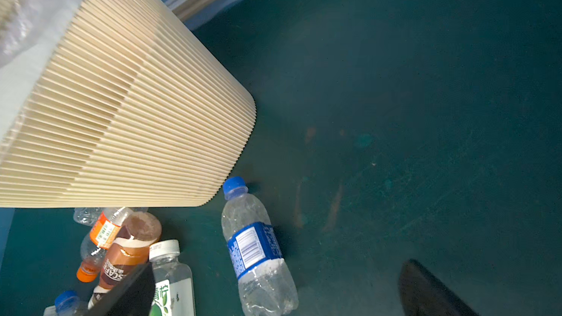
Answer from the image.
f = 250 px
Does a 20 cm forward stroke of the gripper carry the fingertips past the beige slatted bin @ (82, 110)?
Yes.
In the frame, are the gripper jaws left or right of the beige slatted bin @ (82, 110)?
Right.
Compared with the blue-labelled bottle @ (258, 255), which side is the beige slatted bin @ (82, 110) on in the image, left or right?
Left.
fingertips past the blue-labelled bottle @ (258, 255) after moving the gripper 6.7 cm forward?
No.
